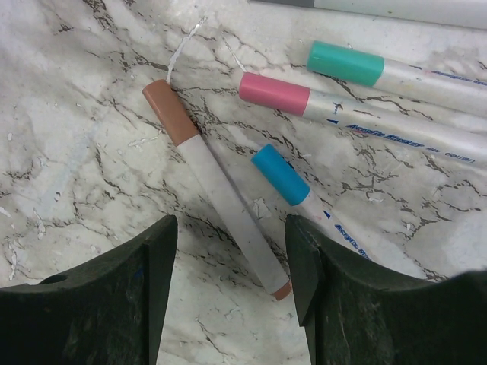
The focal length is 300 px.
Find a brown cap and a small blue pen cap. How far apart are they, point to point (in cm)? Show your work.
Brown cap: pixel (163, 99), depth: about 13.8 cm
Small blue pen cap: pixel (281, 175), depth: about 13.8 cm
Gap in the image plane: about 6.5 cm
Depth gap = 13.8 - 13.8 = 0.0 cm
Straight-line distance = sqrt(gap in the image plane^2 + depth gap^2) = sqrt(6.5^2 + 0.0^2) = 6.5 cm
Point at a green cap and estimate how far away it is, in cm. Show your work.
Position in the image: (340, 62)
Edges: (310, 54), (381, 73)
Size in the image = sqrt((381 - 310)^2 + (73 - 54)^2) = 73 px
True size: about 3.0 cm
Depth = focal length * true size / size in the image = 300 * 3.0 / 73 = 12.3 cm
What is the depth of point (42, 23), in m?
0.146
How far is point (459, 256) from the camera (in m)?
0.146
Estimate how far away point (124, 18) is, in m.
0.140
